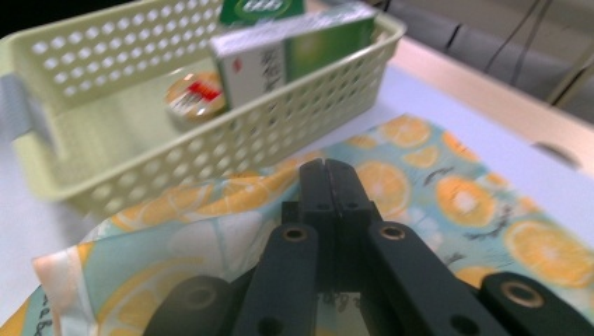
(1) Find the distance between the round orange tin @ <195, 98> and the pale yellow perforated basket @ <315, 105>. [centimetres]
Solution: Approximately 12.2 centimeters.
(2) Distance from camera: which is greater, the round orange tin @ <195, 98> or the tall green box @ <294, 52>?
Solution: The round orange tin.
(3) i need the depth for the spot at pixel <161, 18>
[centimetres]
Solution: Approximately 32.1 centimeters.
(4) I'm trying to tell which is farther from the camera, the spot at pixel <259, 112> or the spot at pixel <292, 14>.
Solution: The spot at pixel <292, 14>.
(5) What's the front-to-back distance from the pale yellow perforated basket @ <315, 105> to the spot at pixel <146, 25>, relative to the camera, in centimetres?
Solution: Approximately 6.3 centimeters.
